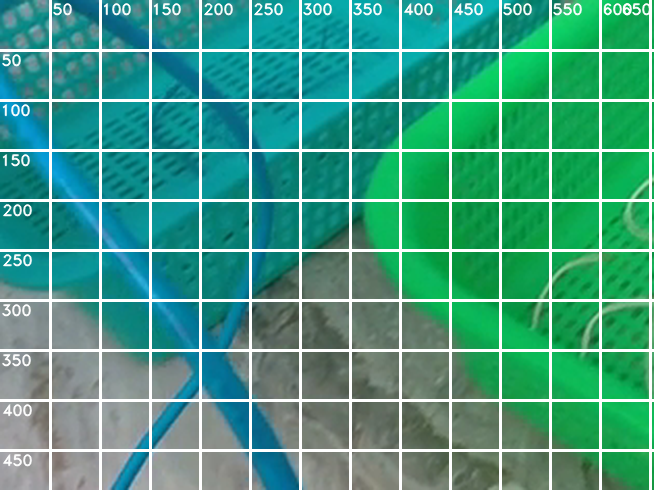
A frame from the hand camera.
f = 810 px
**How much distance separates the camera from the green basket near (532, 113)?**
34.8cm

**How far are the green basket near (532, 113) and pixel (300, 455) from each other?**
17.6cm

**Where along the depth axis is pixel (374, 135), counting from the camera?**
37.2cm

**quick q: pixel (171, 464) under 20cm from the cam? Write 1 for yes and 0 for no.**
0

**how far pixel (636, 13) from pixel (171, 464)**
29.7cm

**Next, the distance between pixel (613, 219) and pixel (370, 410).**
15.9cm

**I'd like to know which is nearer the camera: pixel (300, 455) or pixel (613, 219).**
pixel (300, 455)

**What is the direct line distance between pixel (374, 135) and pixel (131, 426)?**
16.8cm

